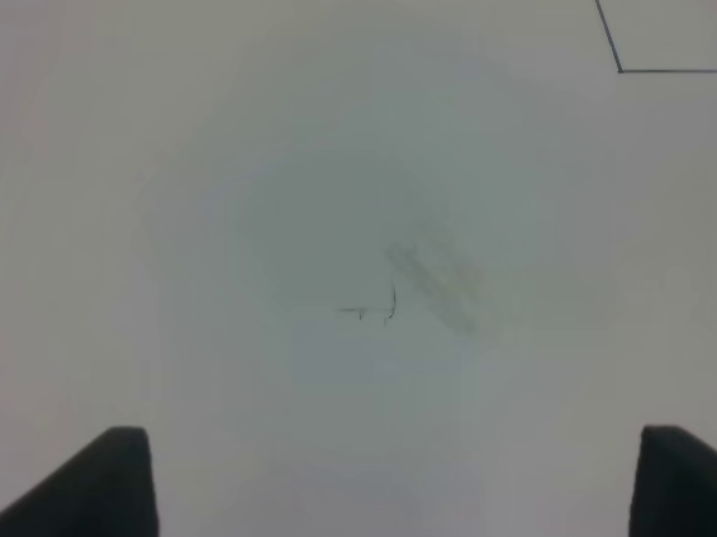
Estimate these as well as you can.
What's the distance from my viewpoint to point <326, 531>?
[A] 1.3 inches [B] 13.5 inches [C] 2.9 inches [D] 6.2 inches
Answer: [B] 13.5 inches
How much distance separates the camera from point <288, 75>?
[A] 19.5 inches [B] 27.6 inches [C] 39.1 inches
Answer: [A] 19.5 inches
Need the closer of point <88, 29> and point <15, 462> to the camera.
[A] point <88, 29> [B] point <15, 462>
Answer: [B] point <15, 462>
Tell me the distance from the viewpoint to point <24, 132>.
[A] 12.3 inches [B] 18.4 inches
Answer: [B] 18.4 inches
From the camera's point of view, is point <494, 408> more than 6 inches away?
[A] Yes [B] No
Answer: [A] Yes
What is the depth value of point <228, 389>?
[A] 14.9 inches [B] 31.4 inches [C] 66.1 inches
Answer: [A] 14.9 inches
